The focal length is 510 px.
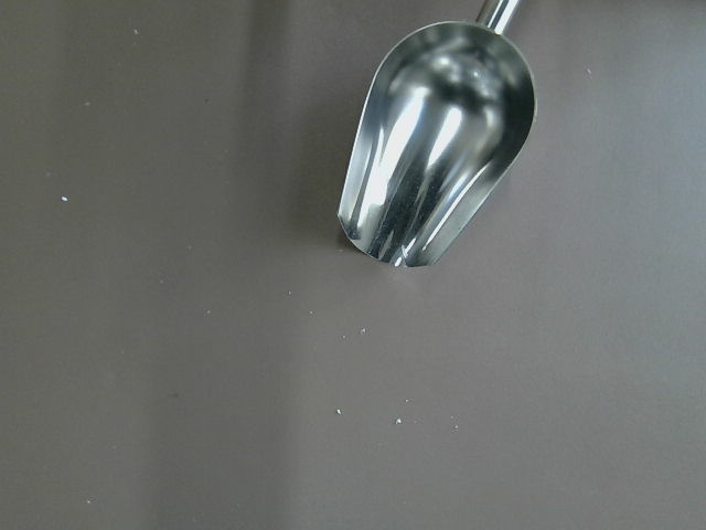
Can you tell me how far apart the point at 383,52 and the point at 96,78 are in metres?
0.188

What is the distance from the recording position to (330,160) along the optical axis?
1.095 ft

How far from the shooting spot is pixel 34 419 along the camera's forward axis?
0.329 m

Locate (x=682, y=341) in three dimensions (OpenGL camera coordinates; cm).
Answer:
(21.6, -5.2, -33.5)

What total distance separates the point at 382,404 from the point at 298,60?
23.2 centimetres

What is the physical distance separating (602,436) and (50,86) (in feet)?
1.403

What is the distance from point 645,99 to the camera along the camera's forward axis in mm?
337

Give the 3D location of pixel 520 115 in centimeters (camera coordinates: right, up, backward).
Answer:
(9.9, 8.8, -30.3)

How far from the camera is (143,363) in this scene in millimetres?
331

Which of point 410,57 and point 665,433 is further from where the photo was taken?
point 665,433

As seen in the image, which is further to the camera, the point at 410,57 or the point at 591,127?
the point at 591,127

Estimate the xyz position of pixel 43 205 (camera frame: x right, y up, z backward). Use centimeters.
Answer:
(-20.2, 3.7, -33.1)

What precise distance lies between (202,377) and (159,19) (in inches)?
9.27

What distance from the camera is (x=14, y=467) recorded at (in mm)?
329

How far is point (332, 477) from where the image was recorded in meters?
0.331

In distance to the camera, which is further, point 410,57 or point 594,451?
point 594,451

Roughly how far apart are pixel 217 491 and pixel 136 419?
7.1 centimetres

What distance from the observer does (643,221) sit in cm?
33.6

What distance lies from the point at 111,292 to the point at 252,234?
0.322 feet

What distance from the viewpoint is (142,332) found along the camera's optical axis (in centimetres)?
33.1

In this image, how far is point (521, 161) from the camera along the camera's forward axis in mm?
335
